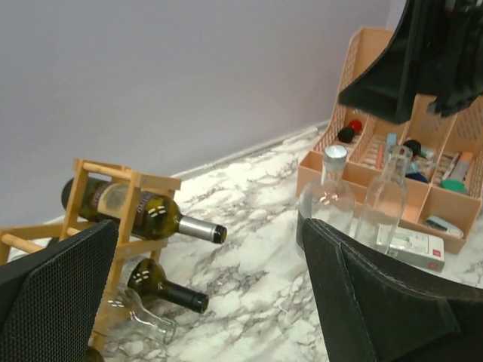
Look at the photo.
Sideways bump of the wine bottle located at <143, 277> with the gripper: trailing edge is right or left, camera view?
right
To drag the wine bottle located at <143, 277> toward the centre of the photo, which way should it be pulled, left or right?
right
